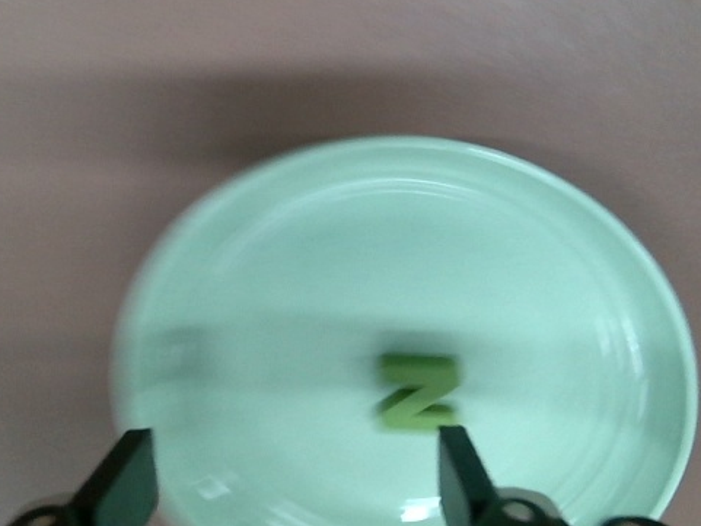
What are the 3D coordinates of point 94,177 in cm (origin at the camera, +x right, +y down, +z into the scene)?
(-9.6, -3.2, 20.6)

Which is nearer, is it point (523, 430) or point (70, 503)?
point (70, 503)

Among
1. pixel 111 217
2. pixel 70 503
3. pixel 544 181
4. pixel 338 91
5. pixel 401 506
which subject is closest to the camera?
pixel 70 503

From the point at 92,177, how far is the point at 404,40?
0.12 meters

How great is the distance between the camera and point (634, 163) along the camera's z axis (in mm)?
188

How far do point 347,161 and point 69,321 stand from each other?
137mm

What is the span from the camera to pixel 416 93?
18.6 cm

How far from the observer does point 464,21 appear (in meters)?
0.18

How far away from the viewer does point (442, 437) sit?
0.14 m

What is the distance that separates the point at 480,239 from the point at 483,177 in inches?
1.01

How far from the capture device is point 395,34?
18.0 cm

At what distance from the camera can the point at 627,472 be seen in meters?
0.21

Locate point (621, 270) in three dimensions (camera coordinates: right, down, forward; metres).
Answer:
(0.087, 0.002, 0.183)

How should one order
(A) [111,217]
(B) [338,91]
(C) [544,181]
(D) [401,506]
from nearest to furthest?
(C) [544,181], (B) [338,91], (A) [111,217], (D) [401,506]

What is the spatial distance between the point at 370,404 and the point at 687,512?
0.438 feet

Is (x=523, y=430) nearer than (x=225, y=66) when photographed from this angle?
No

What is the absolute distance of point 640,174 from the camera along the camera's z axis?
0.618ft

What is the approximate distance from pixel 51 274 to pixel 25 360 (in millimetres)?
44

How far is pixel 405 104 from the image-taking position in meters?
0.19

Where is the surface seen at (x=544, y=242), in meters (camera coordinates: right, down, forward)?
(0.066, -0.007, 0.193)

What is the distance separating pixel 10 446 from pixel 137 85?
176mm

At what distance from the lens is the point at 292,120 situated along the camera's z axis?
0.19 meters

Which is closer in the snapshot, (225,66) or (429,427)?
(225,66)
